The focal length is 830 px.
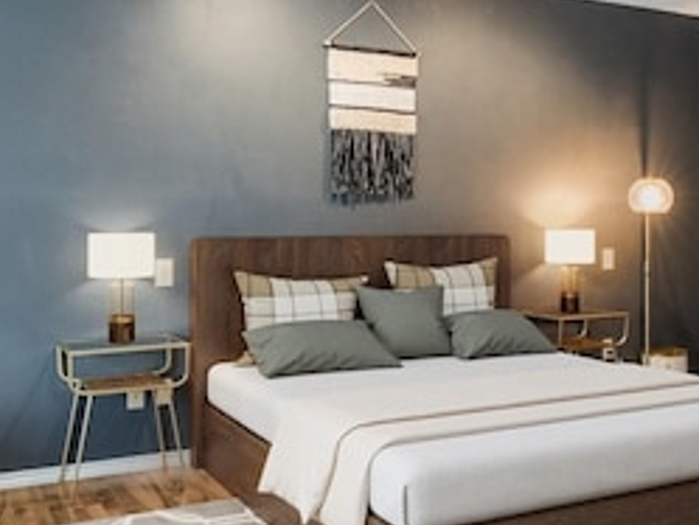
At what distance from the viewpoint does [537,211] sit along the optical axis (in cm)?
533

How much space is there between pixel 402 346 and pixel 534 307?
1.59m

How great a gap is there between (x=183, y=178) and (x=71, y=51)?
82cm

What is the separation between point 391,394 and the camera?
3261 millimetres

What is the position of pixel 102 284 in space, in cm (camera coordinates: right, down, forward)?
(-121, 10, 402)

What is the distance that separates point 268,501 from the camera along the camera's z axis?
11.1 ft

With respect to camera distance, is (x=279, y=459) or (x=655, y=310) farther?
(x=655, y=310)

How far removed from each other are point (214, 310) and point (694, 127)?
12.3 feet

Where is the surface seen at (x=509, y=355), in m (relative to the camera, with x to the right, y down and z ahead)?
(0.78, 0.45, 4.19)

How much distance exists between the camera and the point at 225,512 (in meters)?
3.60

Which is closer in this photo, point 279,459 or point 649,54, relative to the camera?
point 279,459

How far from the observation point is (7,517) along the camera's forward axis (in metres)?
3.49

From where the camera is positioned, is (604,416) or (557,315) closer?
(604,416)

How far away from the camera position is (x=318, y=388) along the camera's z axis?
3.46 m

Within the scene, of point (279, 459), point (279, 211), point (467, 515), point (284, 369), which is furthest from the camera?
point (279, 211)

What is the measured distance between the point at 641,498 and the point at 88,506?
225 cm

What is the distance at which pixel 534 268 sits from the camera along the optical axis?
535cm

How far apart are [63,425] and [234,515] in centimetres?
99

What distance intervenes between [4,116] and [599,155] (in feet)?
12.1

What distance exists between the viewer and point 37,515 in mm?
3522

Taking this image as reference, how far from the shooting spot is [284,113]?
4.43 metres

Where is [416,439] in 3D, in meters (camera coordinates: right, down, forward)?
(0.21, 0.55, 2.68)

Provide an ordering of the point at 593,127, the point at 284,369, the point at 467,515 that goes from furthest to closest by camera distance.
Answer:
the point at 593,127 > the point at 284,369 > the point at 467,515
